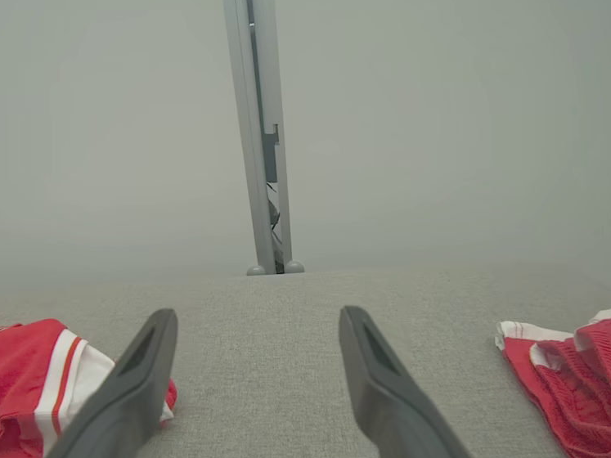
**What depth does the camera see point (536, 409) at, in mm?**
~280 millimeters

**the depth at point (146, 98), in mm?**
~673 millimeters

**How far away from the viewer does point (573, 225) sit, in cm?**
~79.1 centimeters

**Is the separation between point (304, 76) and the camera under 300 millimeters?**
No

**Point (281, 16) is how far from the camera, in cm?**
~65.0 centimeters

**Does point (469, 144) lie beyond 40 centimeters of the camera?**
Yes

